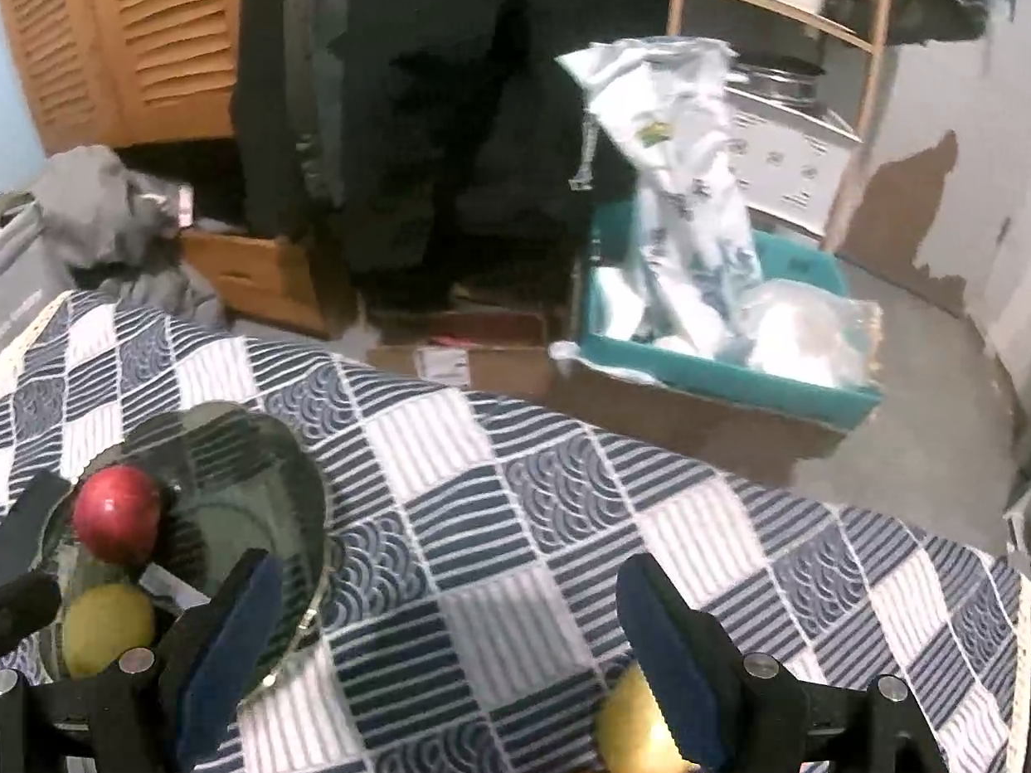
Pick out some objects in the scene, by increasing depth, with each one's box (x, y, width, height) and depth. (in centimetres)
- green fruit: [62, 583, 93, 95], 24.3 cm
- red apple: [72, 465, 90, 101], 29.3 cm
- dark glass bowl: [37, 402, 296, 296], 37.0 cm
- white plastic bag: [558, 37, 203, 320], 39.5 cm
- white plastic bag: [738, 280, 144, 108], 45.1 cm
- teal plastic bin: [579, 202, 303, 229], 57.0 cm
- cardboard box: [367, 306, 192, 95], 73.0 cm
- wooden drawer: [181, 231, 173, 106], 87.2 cm

